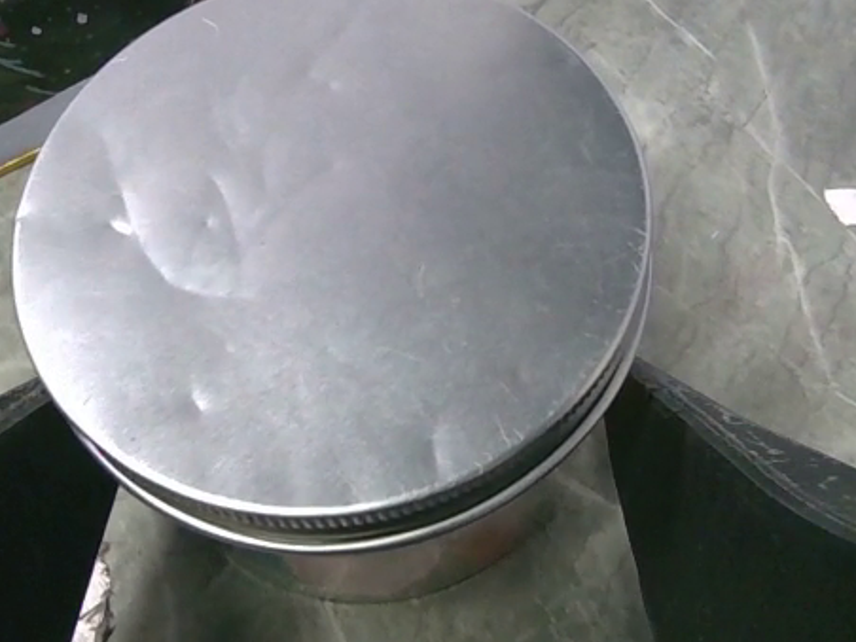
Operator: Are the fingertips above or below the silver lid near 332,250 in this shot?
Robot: below
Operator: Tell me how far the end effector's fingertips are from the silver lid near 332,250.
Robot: 2.1 inches
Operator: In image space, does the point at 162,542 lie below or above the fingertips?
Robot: below
